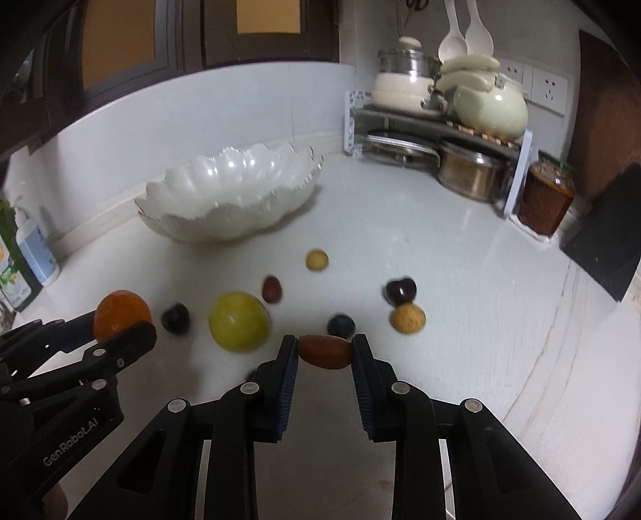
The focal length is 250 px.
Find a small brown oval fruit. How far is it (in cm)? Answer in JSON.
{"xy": [330, 353], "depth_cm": 11.3}
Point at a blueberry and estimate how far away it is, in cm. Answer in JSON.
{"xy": [341, 325], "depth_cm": 19.1}
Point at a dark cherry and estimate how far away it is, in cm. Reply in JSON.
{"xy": [399, 291], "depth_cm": 20.7}
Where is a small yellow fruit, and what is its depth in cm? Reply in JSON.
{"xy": [317, 261], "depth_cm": 24.6}
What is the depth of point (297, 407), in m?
0.154
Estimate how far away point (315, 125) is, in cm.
52.2
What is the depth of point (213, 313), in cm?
17.0
